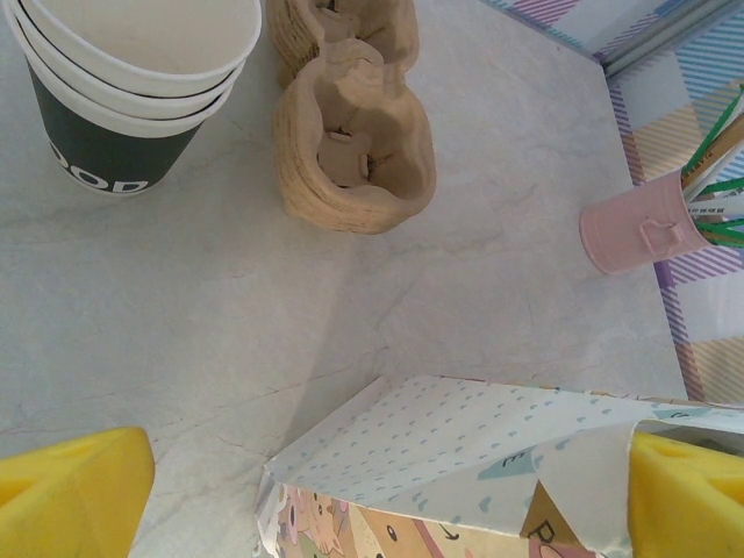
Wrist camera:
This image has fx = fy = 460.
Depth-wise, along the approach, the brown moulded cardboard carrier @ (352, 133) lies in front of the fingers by 28.5 centimetres.
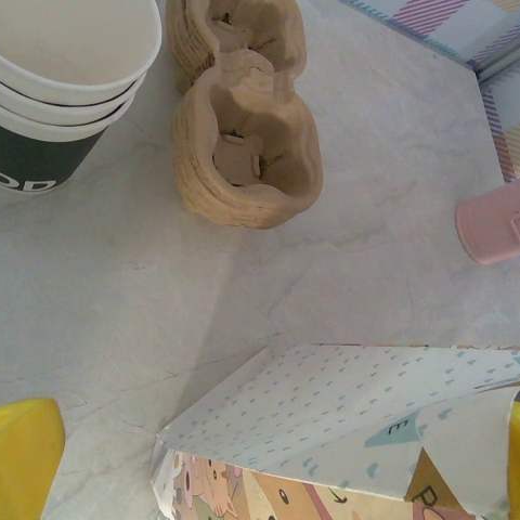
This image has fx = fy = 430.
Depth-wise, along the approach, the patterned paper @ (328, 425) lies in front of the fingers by 5.3 centimetres.
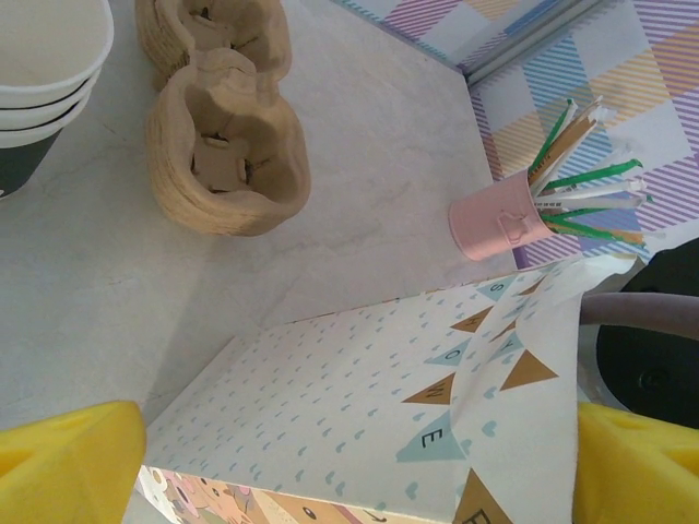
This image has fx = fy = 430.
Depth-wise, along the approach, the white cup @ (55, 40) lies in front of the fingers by 11.4 centimetres.
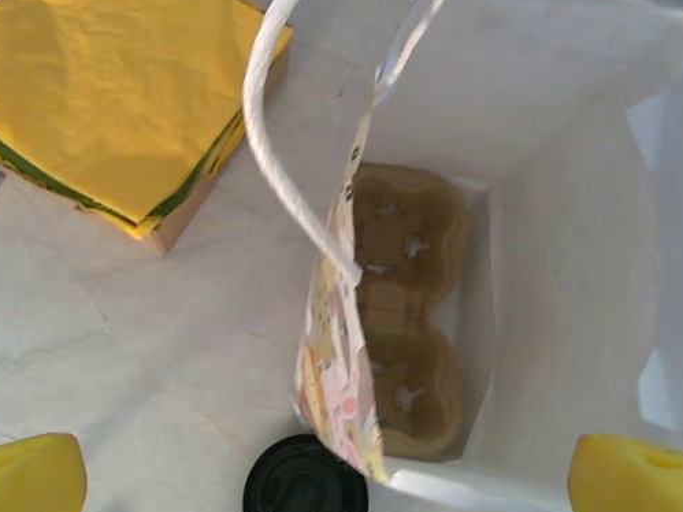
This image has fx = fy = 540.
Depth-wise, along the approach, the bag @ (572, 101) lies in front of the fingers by 23.3 centimetres.
